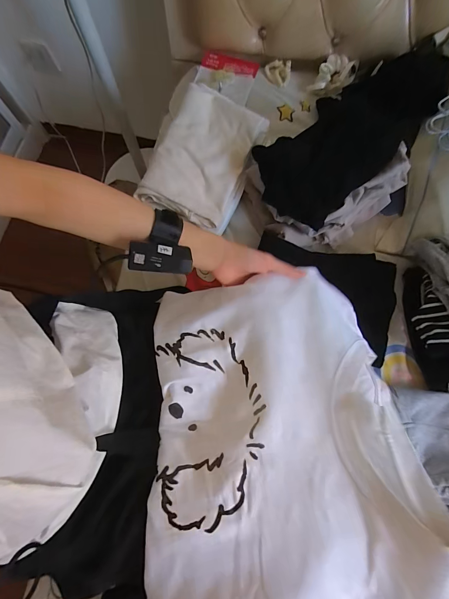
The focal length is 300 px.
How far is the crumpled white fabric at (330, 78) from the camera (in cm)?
62.7
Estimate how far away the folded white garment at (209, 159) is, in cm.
52.5
